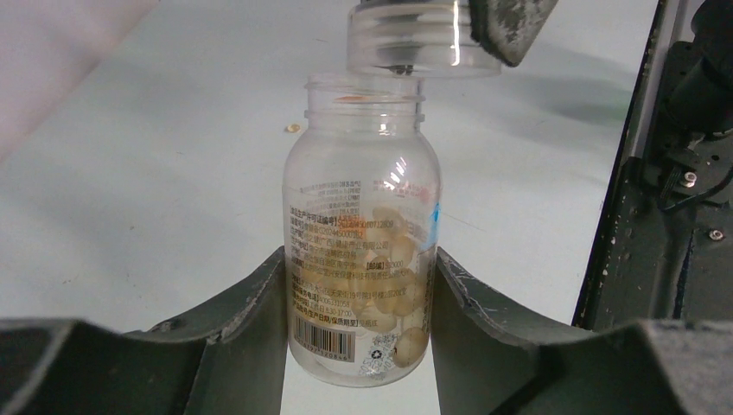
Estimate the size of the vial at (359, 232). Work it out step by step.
Real size ≈ 8.9 cm
Endpoints: (353, 385), (367, 74)
Size in the image = √((367 - 353)² + (385 - 74)²) = 311 px
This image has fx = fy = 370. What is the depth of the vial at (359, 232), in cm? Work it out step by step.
Distance from the camera = focal length · real size / size in the image = 370 · 8.9 / 311 = 10.6 cm
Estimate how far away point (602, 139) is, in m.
0.39
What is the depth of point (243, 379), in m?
0.08
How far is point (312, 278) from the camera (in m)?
0.11
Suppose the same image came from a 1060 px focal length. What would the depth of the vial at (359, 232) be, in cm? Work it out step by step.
Distance from the camera = focal length · real size / size in the image = 1060 · 8.9 / 311 = 30.3 cm
